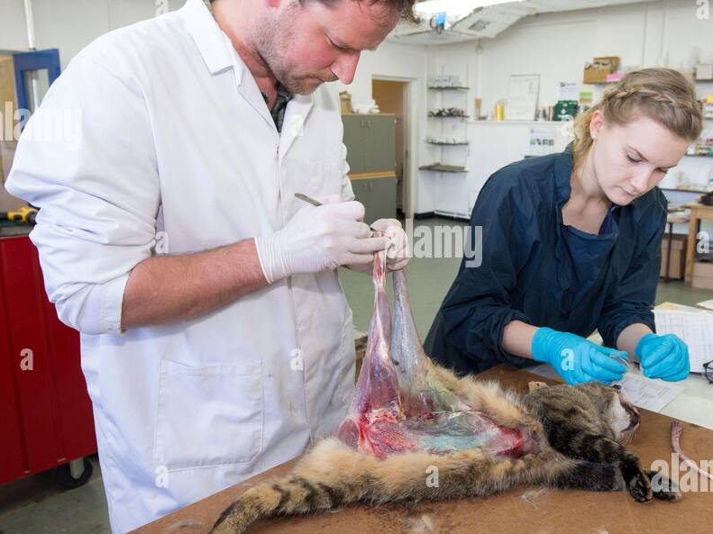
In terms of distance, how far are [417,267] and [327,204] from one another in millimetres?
5928

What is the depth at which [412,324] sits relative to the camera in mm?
1263

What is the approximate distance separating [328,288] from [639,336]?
0.87 meters

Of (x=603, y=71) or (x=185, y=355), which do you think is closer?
(x=185, y=355)

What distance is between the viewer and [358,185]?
323 inches

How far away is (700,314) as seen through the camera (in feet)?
6.76

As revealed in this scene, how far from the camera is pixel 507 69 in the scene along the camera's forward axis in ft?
30.6

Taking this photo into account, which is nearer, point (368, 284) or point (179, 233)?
point (179, 233)

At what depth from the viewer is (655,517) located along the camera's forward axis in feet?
3.08

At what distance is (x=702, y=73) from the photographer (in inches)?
263

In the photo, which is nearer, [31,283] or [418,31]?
[31,283]

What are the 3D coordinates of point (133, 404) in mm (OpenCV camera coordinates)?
(-411, 259, 1229)

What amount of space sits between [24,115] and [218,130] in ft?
21.7

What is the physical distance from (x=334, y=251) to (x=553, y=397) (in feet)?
1.69

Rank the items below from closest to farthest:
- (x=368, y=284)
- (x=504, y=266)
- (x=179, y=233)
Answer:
(x=179, y=233), (x=504, y=266), (x=368, y=284)

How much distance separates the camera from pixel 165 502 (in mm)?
1229

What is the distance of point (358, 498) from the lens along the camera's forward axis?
100 cm

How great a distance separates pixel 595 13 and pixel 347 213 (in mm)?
8139

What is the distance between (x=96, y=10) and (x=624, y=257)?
7.01 metres

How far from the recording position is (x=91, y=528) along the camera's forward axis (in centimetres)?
276

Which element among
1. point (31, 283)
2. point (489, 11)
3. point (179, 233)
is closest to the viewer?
point (179, 233)

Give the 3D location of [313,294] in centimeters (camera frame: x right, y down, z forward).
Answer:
(-9, 6, 137)

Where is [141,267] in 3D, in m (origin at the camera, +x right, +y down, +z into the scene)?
(-0.35, 0.00, 1.09)
